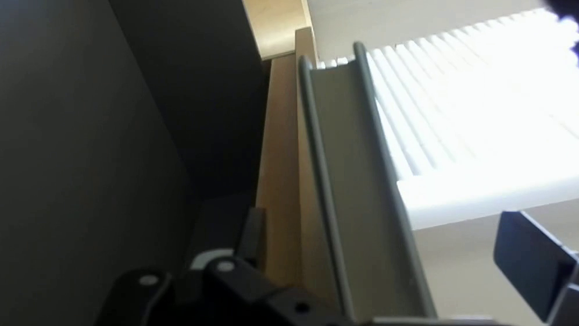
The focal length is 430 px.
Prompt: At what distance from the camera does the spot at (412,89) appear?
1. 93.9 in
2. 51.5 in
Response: 2.

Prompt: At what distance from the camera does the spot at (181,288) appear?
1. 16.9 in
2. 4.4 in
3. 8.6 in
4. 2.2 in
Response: 2.

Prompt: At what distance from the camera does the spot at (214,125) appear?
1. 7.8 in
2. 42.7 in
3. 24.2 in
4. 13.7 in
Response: 3.

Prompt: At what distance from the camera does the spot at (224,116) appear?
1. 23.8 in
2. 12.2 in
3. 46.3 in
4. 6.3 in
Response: 1.

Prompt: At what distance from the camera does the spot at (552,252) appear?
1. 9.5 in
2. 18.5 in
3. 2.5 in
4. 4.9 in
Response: 4.

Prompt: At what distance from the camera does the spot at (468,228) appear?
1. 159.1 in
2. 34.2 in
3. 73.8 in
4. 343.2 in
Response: 2.

